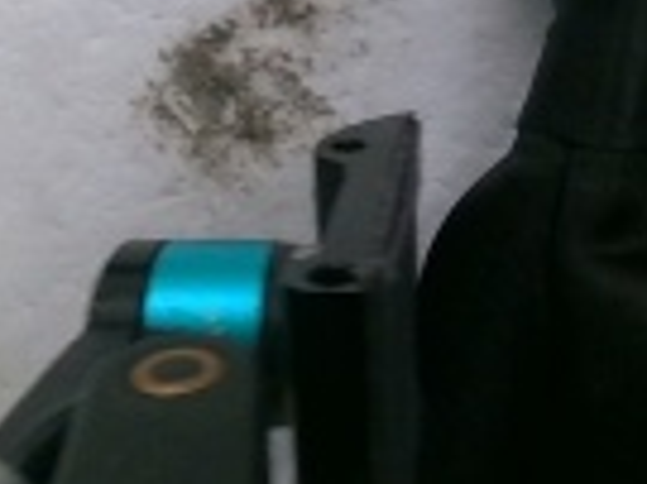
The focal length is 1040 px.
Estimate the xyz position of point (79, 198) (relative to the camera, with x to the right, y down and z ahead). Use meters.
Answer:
(-0.026, -0.005, 0.120)

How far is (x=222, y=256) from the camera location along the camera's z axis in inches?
3.32

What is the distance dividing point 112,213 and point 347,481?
55 mm

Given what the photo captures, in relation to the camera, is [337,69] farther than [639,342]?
Yes

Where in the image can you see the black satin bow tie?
(639, 174)

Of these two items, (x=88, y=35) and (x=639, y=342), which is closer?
(x=639, y=342)

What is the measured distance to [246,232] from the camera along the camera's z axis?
0.117 m

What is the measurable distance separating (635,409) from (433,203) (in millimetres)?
33

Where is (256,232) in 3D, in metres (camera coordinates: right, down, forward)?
(-0.007, -0.001, 0.116)

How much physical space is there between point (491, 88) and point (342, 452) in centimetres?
5.2

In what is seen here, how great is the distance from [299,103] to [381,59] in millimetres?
10

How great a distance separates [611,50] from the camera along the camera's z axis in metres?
0.087

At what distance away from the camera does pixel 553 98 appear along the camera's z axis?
8.9 centimetres

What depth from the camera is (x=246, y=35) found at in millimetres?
116

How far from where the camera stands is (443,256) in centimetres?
9.2

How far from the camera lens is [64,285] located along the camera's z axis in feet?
0.393

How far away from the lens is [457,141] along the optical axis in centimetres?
11.3
